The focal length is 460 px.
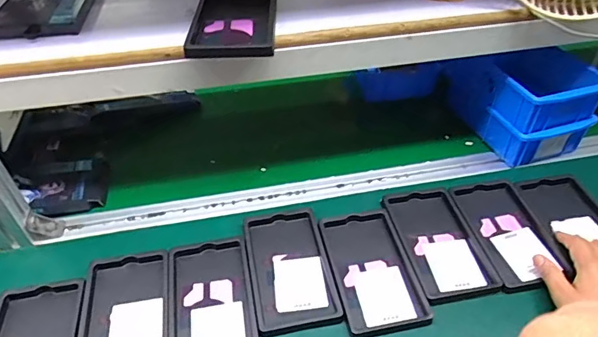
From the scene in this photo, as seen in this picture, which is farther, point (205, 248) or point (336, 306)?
point (205, 248)

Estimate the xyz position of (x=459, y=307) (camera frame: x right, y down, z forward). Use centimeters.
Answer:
(17.7, 15.3, 50.9)

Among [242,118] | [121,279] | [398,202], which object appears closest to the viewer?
[121,279]

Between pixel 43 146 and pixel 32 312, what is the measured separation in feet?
0.997

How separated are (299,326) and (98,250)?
289 millimetres

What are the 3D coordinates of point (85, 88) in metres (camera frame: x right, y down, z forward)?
(-0.236, -0.089, 0.511)

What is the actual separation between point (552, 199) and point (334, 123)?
346 millimetres

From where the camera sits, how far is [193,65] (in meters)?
0.506

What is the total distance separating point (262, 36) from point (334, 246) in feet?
0.866

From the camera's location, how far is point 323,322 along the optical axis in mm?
495

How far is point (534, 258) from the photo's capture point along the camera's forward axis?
540 mm

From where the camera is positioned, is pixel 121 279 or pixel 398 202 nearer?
pixel 121 279

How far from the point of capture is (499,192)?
0.631 m

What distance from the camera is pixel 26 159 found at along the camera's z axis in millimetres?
712

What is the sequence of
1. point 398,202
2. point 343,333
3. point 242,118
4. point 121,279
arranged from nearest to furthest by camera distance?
point 343,333, point 121,279, point 398,202, point 242,118

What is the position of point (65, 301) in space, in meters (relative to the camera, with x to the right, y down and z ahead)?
(-0.263, 0.150, 0.521)

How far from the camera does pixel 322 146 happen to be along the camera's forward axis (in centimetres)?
81.8

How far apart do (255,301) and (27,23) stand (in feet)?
1.324

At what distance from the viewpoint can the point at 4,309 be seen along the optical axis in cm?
51.3

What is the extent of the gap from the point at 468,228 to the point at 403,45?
243 millimetres

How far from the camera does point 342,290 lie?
0.525 metres

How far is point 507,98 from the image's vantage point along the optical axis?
63.6cm

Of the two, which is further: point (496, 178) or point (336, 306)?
point (496, 178)
